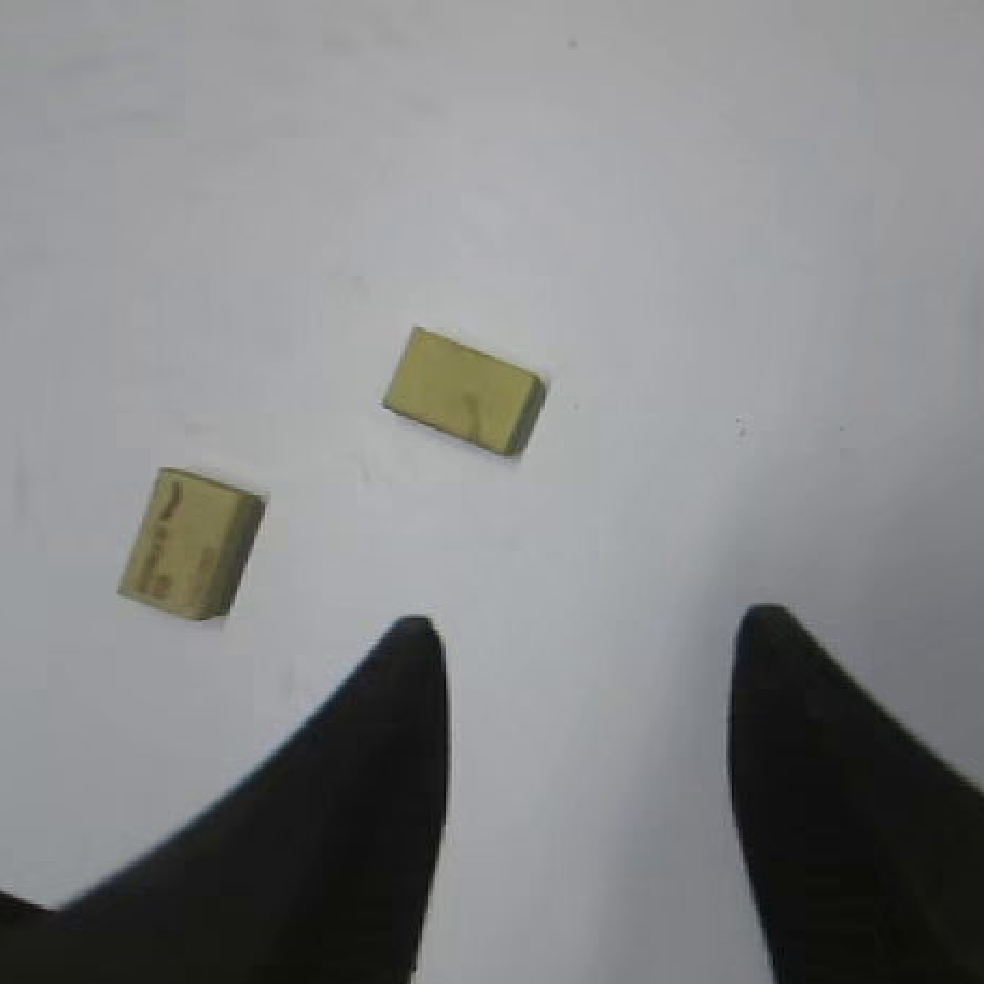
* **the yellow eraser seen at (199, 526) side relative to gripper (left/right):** Left
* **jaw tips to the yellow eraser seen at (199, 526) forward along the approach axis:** 12.7 centimetres
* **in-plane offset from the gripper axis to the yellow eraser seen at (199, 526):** 9.1 centimetres to the left, 4.1 centimetres down
